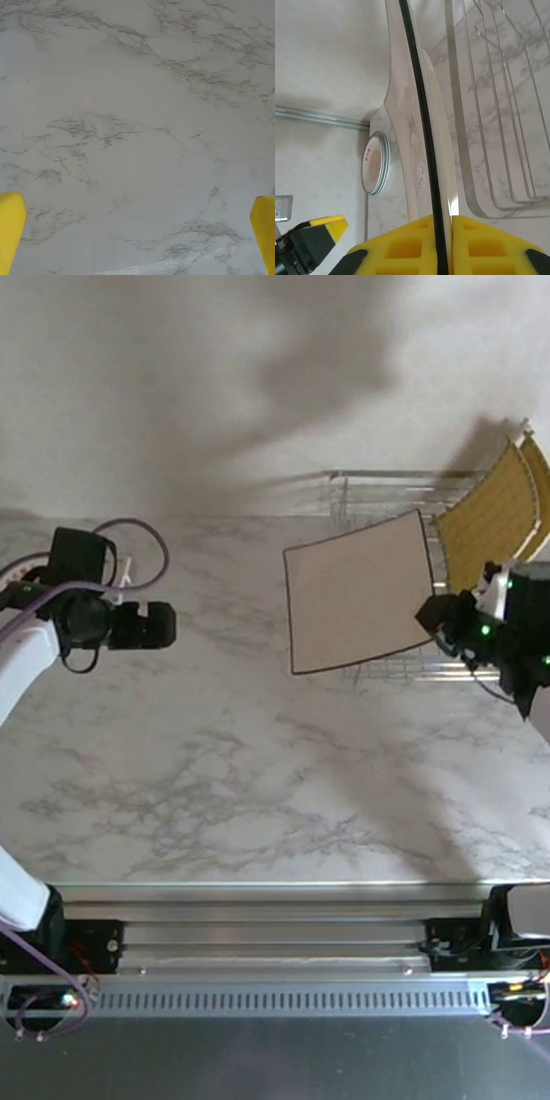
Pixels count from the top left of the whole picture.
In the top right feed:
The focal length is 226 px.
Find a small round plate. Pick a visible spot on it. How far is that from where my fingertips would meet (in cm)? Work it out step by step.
Where the fingertips would meet: at (446, 226), depth ≈ 9.3 cm
Small round plate: at (374, 163), depth ≈ 70.7 cm
Forward = object depth − fingertip depth = 70.7 − 9.3 = 61.4 cm
Right of the fingertips ≈ -22.2 cm
Down from the fingertips ≈ 4.0 cm
Total distance = √(forward² + right² + down²) = √(61.4² + (-22.2)² + 4.0²) = 65.4 cm
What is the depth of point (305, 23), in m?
0.449
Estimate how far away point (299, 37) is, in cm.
48.0
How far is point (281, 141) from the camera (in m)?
0.748
